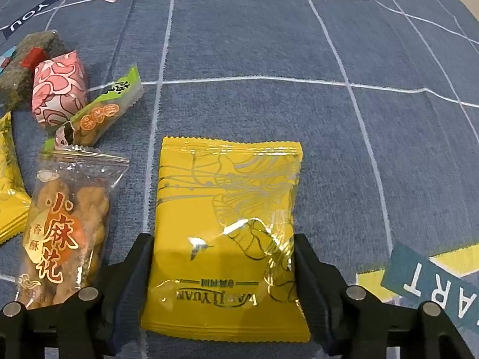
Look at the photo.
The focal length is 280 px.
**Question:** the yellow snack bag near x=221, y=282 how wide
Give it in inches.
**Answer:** Something like 2.2 in.

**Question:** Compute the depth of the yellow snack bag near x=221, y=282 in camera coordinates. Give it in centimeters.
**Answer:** Looks like 10.0 cm.

